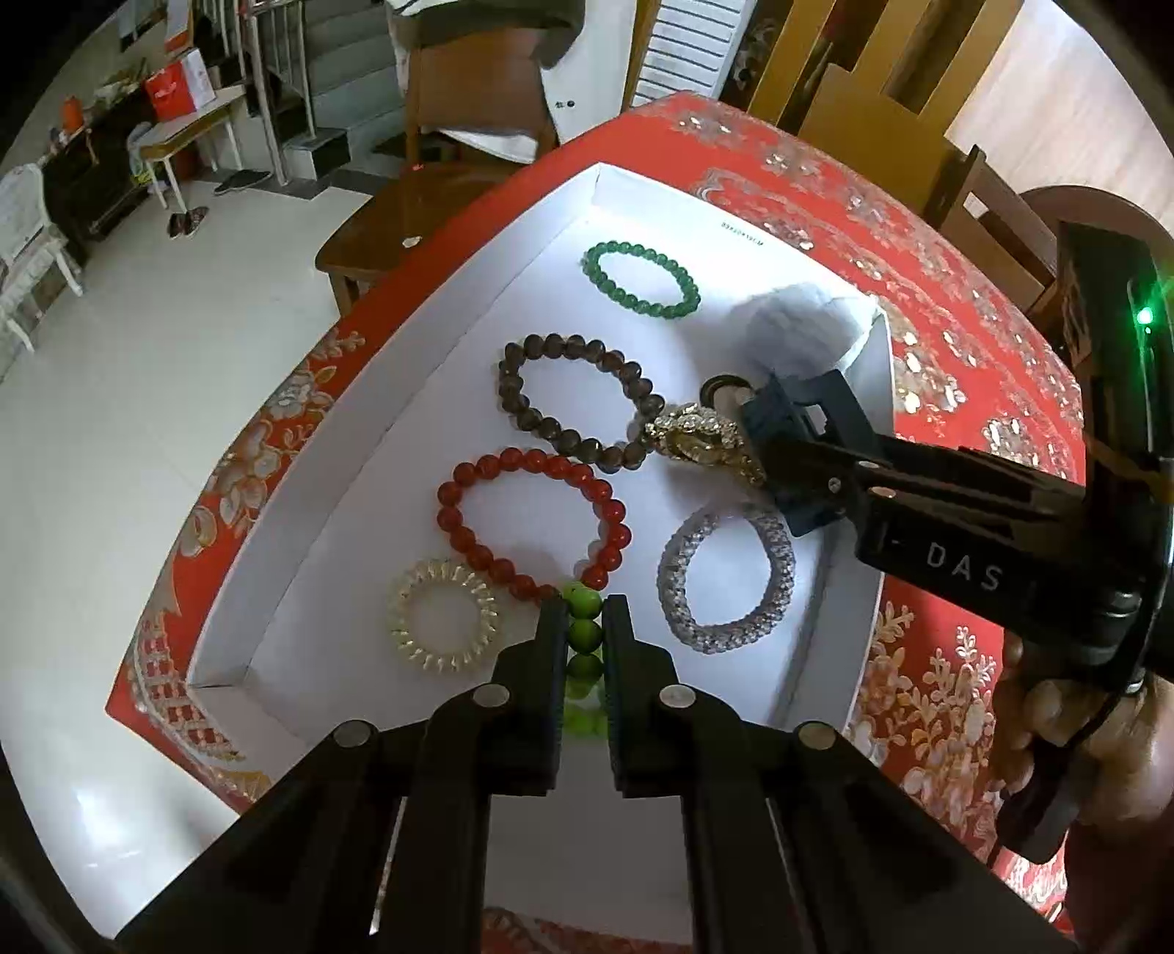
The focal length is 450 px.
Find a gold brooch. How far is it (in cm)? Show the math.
Location: (695, 435)
Edges: (701, 463), (718, 414)
Size in the image = √((718 − 701)² + (463 − 414)²) = 52 px
Real size ≈ 2.2 cm
Depth = focal length × real size / size in the image = 450 × 2.2 / 52 = 19.0 cm
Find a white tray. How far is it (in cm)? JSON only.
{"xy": [295, 654], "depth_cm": 13.4}
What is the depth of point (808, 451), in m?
0.14
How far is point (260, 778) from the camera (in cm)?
9.0
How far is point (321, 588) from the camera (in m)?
0.14
